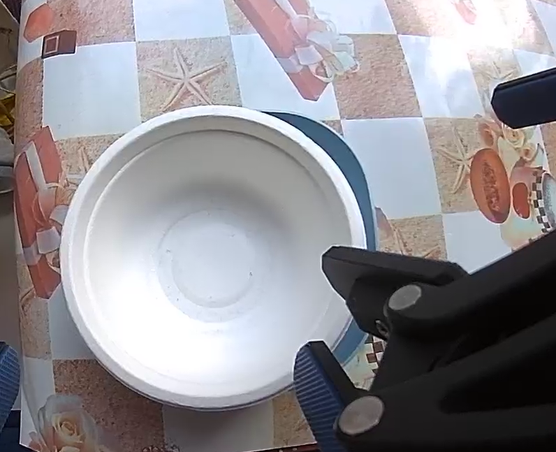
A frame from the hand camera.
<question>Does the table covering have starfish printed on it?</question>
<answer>Yes, it does.</answer>
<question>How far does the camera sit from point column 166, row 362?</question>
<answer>Roughly 172 mm.</answer>
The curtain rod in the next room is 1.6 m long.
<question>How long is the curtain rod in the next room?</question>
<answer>The curtain rod is 1.6 m long.</answer>
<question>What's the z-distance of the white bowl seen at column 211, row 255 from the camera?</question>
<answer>I'd estimate 213 mm.</answer>
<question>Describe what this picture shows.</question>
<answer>A black and blue gripper is at the edge of a white bowl, which sits over a blue item on a checkered tablecloth printed with starfish, flowers and ribbons.</answer>
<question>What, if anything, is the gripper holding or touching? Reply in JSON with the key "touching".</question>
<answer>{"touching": "rim of the white bowl"}</answer>
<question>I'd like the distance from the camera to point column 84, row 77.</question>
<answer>I'd say 232 mm.</answer>
